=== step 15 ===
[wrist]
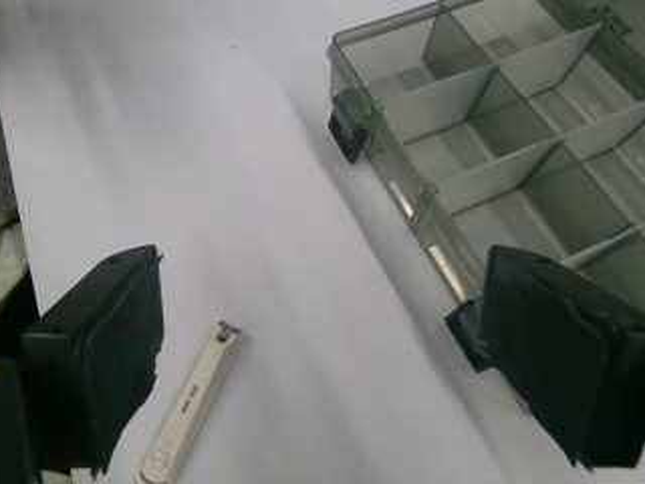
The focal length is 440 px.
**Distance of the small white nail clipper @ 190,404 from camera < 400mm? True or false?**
true

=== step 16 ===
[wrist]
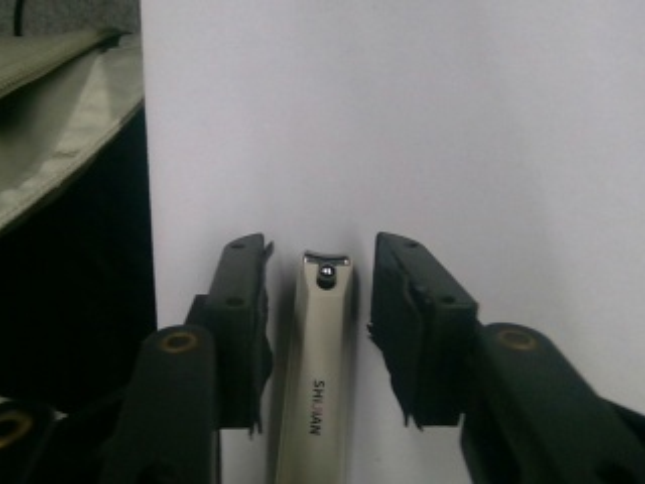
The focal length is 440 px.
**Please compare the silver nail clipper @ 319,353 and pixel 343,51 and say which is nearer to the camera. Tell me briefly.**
The silver nail clipper @ 319,353, it seems.

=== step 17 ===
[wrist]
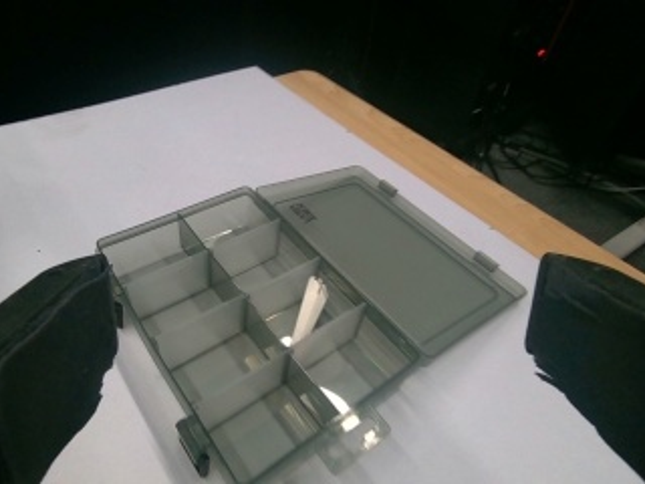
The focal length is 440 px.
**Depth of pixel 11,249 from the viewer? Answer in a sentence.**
It's roughly 330mm from the lens.

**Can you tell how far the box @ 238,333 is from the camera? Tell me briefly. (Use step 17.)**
305mm or so.

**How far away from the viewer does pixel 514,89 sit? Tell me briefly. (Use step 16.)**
Looks like 129mm.

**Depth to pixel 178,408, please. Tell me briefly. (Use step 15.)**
Around 171mm.

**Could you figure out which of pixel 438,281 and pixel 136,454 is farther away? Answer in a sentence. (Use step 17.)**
Pixel 438,281 sits farther back.

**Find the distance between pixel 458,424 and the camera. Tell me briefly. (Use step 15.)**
187mm or so.

